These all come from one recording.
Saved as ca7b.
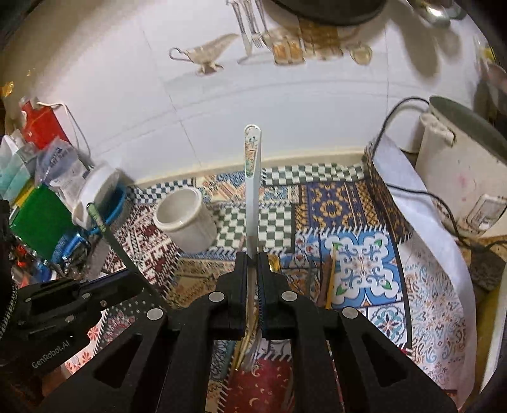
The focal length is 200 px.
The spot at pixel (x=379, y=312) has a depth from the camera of 7.7 in.
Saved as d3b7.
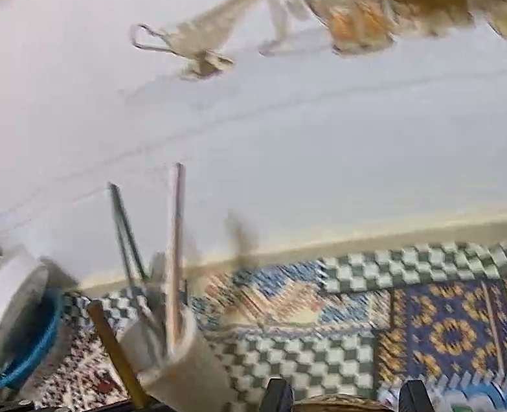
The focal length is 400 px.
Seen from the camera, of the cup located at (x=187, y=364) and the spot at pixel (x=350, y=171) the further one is the spot at pixel (x=350, y=171).
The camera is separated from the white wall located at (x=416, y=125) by 13.8 in.
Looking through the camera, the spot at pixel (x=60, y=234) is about 20.9 in away.
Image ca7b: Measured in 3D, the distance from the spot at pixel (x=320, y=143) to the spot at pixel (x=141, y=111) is 15.7 in.
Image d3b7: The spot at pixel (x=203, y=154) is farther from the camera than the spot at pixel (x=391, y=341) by 3.5 in.
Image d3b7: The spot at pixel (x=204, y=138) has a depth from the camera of 16.1 in.
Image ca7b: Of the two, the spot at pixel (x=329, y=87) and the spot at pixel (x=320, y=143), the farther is the spot at pixel (x=320, y=143).
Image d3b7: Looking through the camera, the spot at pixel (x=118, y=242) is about 20.2 in away.
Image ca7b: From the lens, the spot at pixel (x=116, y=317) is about 10.7 in away.
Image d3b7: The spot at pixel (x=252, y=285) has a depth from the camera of 17.9 in.
